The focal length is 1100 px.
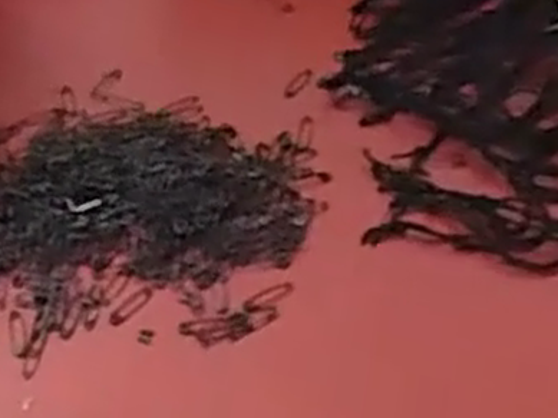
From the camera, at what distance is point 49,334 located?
1.170ft

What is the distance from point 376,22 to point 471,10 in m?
0.04

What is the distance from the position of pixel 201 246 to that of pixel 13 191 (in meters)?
0.07

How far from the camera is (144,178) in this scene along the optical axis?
0.40m

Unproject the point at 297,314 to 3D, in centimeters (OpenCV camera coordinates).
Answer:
(0.6, 3.4, 36.6)

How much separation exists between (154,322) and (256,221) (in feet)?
0.18

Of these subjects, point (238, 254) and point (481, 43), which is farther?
point (481, 43)

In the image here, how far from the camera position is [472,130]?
425mm

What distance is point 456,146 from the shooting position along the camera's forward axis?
420 millimetres

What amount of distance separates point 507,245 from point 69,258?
0.487 feet

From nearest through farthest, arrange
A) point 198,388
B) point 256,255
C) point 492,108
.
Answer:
point 198,388
point 256,255
point 492,108

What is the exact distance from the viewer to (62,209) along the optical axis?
38.9 centimetres

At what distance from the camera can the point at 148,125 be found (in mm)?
427

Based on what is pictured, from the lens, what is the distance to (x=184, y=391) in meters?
0.34

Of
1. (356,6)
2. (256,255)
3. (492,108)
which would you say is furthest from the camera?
(356,6)

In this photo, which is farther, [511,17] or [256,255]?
[511,17]

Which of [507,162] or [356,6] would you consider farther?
[356,6]

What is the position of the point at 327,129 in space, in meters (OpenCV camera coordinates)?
(0.018, -0.031, 0.427)

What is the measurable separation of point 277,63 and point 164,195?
93 millimetres

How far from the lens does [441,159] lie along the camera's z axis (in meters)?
0.42

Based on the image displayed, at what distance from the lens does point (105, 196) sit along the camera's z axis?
0.39 m

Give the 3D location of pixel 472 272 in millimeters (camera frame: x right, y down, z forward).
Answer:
(63, 21, 382)

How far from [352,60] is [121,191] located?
116 mm
